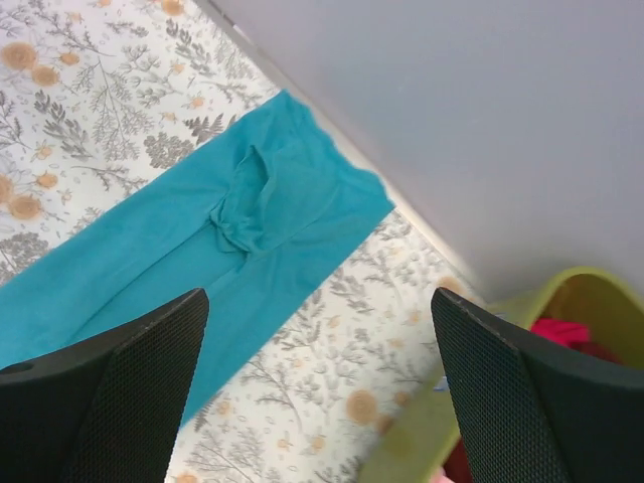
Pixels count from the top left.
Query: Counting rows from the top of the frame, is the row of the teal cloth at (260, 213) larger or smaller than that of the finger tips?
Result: The row number is smaller for the teal cloth at (260, 213).
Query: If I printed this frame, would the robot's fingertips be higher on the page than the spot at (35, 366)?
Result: Yes.
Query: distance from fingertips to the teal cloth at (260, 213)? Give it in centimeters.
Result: I estimate 35.3 cm.
